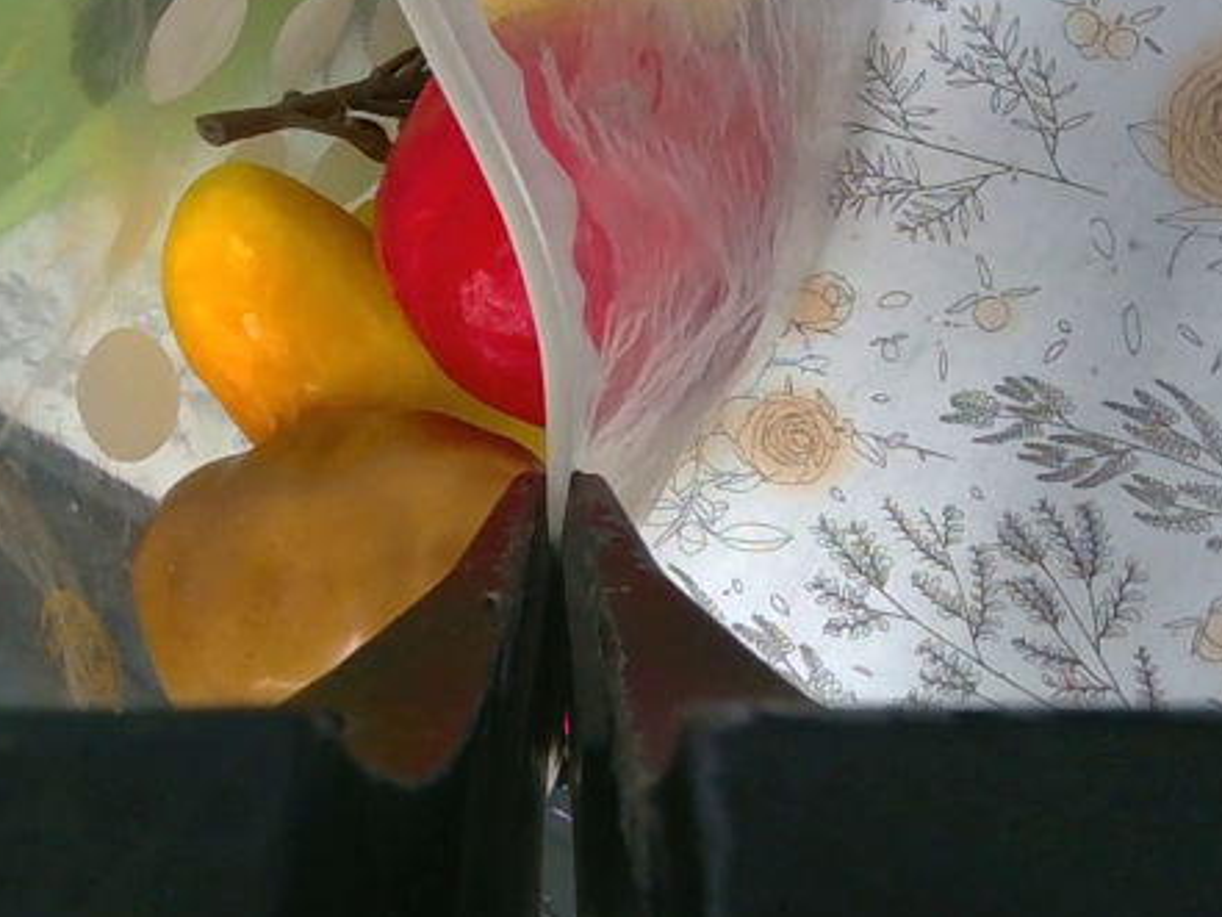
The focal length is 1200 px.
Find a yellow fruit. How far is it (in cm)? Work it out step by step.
Location: (314, 530)
Opposite edges: (152, 656), (451, 422)
Span in the image = √((451 − 152)² + (656 − 422)²) = 380 px
Actual span ≈ 6.6 cm
Distance from the camera = focal length × actual span ÷ span in the image = 1200 × 6.6 ÷ 380 = 20.8 cm
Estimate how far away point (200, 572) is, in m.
0.206
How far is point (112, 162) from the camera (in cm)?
21.3
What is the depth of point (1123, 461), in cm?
31.1
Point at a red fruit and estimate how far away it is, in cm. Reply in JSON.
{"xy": [655, 128], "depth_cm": 18.6}
